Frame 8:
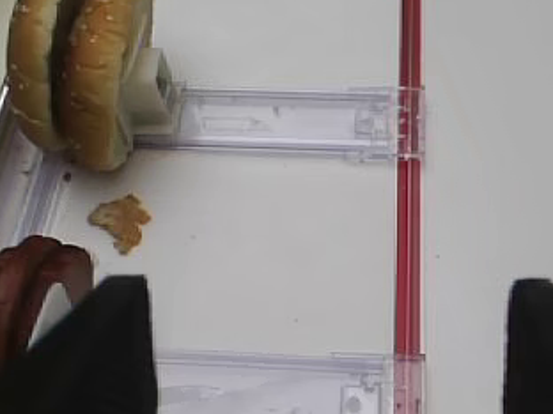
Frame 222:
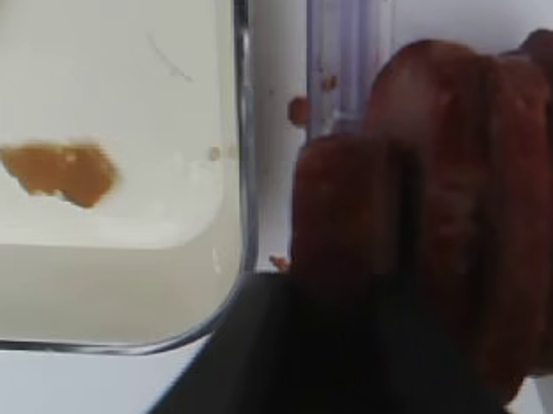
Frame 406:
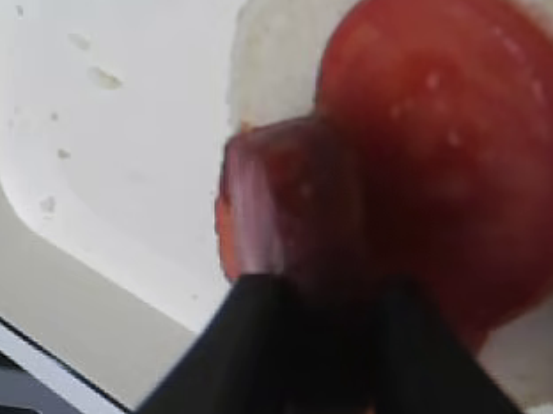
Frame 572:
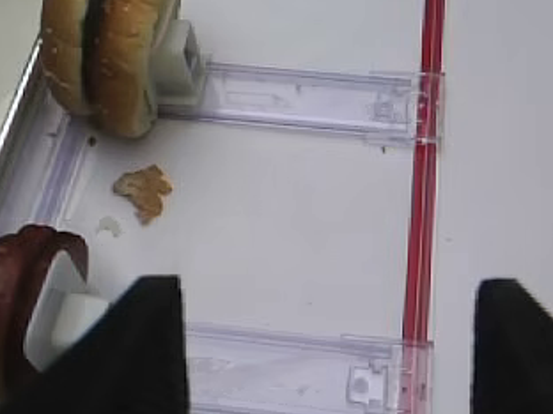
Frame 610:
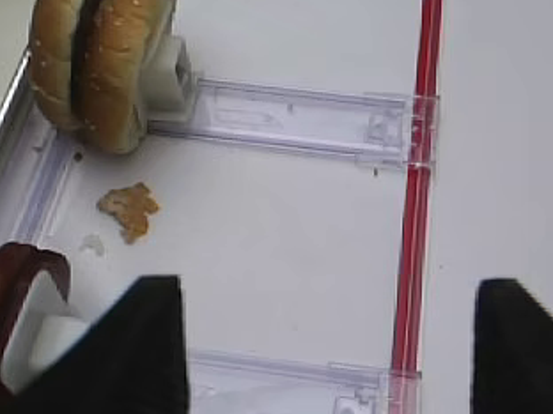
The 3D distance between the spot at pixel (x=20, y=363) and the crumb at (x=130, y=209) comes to 10 cm.
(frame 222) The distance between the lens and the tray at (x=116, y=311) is 20 cm.
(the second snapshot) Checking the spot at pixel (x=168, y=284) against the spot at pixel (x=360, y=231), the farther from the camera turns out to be the spot at pixel (x=168, y=284).
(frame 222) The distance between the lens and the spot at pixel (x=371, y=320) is 11 cm.
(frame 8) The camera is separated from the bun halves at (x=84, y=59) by 34 cm.
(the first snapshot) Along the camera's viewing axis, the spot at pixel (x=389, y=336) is 35 cm out.
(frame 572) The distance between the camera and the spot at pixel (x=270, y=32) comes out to 43 cm.
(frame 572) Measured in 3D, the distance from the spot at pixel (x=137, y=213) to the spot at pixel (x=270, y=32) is 12 cm.
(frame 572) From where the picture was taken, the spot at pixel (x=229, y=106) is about 41 cm away.
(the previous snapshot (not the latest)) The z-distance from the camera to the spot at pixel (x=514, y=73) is 41 cm.
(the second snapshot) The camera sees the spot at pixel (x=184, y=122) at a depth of 19 cm.
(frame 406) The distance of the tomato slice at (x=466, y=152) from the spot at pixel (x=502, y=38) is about 2 cm.
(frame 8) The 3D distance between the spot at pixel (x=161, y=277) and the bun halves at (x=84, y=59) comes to 10 cm.
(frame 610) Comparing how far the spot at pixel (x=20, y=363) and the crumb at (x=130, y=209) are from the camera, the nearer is the spot at pixel (x=20, y=363).
